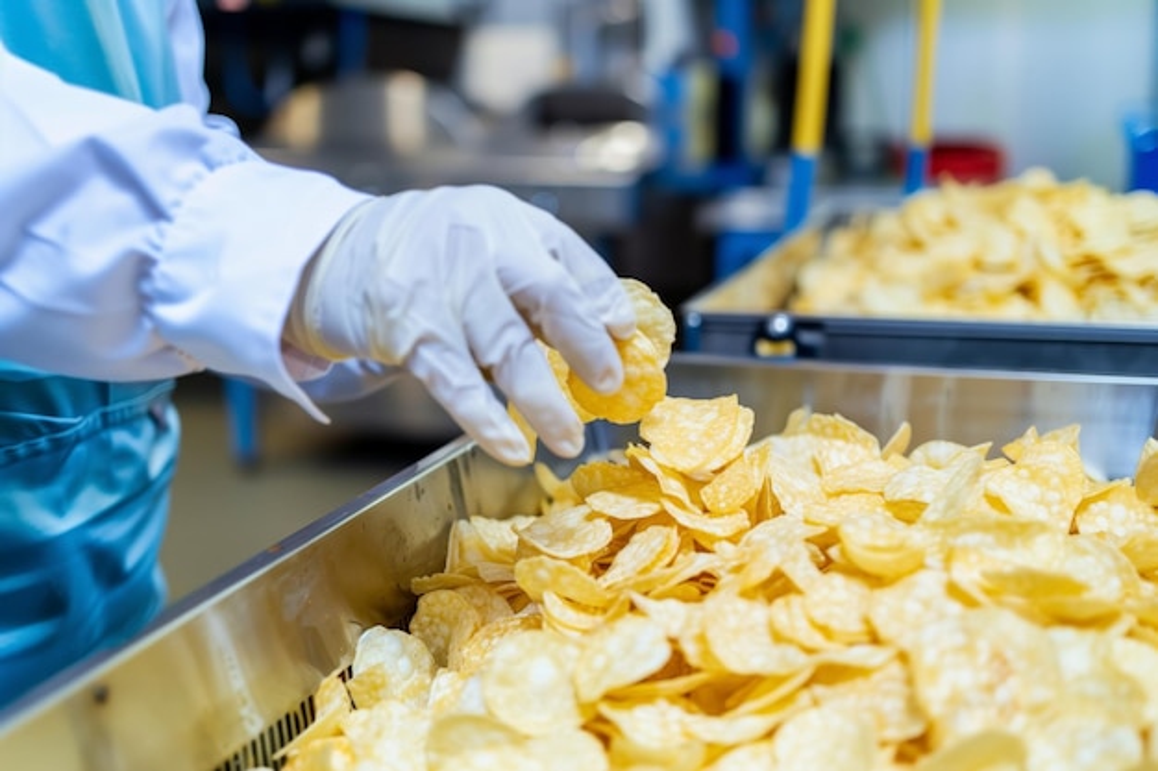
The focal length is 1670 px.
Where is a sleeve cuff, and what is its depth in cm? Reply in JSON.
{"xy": [245, 269], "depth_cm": 75.6}
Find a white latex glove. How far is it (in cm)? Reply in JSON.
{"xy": [468, 309], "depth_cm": 76.3}
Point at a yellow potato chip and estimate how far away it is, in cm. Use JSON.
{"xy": [698, 433], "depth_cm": 87.5}
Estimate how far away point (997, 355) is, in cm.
108.1
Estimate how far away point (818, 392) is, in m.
1.046
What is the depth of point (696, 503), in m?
0.865
